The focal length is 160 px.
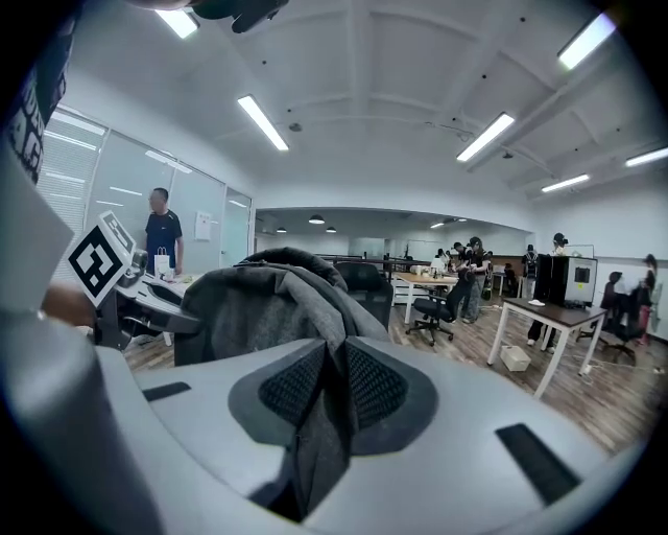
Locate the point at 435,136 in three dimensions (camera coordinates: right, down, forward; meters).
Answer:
(2.062, -2.602, 2.394)

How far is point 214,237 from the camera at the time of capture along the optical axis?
253.7cm

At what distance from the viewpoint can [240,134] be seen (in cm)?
245.0

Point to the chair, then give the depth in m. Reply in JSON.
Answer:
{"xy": [364, 287], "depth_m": 1.018}

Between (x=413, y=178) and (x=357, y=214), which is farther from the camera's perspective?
(x=357, y=214)

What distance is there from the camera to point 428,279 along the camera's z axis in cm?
253.6

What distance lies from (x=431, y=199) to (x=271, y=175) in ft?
13.271

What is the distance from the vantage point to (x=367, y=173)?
335.9 cm

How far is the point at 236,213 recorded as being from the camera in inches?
128.60

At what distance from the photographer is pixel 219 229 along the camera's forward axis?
8.690 ft

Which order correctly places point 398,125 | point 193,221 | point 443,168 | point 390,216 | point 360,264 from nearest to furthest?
point 360,264, point 193,221, point 398,125, point 443,168, point 390,216

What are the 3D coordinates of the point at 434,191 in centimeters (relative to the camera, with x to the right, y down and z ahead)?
(237.1, -169.5, 322.4)

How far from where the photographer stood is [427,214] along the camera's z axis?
3433 mm

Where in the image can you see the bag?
(251, 307)

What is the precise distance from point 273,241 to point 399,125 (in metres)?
4.800

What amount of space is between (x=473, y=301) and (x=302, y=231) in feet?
16.389

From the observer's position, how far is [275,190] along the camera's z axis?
3686mm

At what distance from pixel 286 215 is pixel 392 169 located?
11.614 ft

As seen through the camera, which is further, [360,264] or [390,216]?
[390,216]
